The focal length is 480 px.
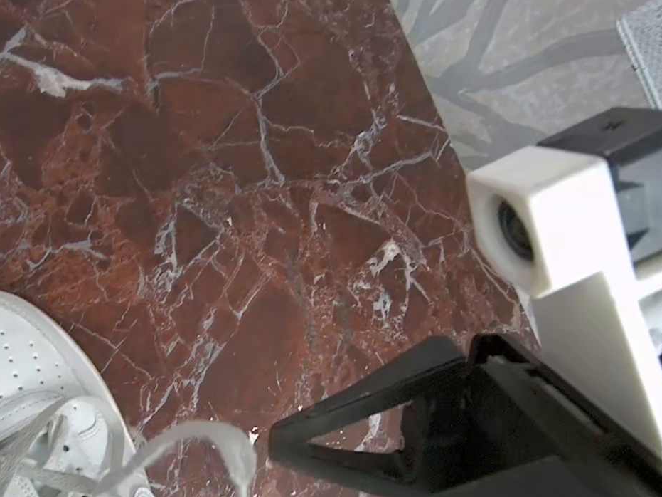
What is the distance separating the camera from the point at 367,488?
0.192 meters

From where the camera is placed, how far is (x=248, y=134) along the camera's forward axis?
434mm

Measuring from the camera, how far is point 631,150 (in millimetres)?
128

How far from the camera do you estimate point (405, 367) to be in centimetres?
19.0

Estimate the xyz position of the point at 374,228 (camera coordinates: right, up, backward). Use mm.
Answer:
(39, 17, -510)

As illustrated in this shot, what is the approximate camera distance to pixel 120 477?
0.788 feet

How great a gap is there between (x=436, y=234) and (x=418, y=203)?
0.039 meters

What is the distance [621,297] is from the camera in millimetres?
136

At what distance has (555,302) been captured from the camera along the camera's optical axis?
0.520 ft

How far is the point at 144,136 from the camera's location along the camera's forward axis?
0.366 metres

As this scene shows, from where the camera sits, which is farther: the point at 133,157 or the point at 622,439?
the point at 133,157

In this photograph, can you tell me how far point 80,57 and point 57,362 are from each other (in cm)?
22.7

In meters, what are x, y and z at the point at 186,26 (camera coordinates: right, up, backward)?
(-0.131, 0.183, -0.419)

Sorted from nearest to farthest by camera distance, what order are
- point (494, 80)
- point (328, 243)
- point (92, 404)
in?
point (92, 404) < point (328, 243) < point (494, 80)

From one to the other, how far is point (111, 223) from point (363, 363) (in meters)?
0.256

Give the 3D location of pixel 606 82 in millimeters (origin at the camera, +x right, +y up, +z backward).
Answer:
(290, 166, -597)

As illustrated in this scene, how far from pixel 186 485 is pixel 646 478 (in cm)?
27.6

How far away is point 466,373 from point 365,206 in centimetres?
33.0

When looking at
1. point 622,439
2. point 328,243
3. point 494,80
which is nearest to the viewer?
point 622,439

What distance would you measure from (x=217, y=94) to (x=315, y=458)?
33.0 cm

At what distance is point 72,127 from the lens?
33.0 cm

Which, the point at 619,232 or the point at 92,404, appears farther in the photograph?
the point at 92,404
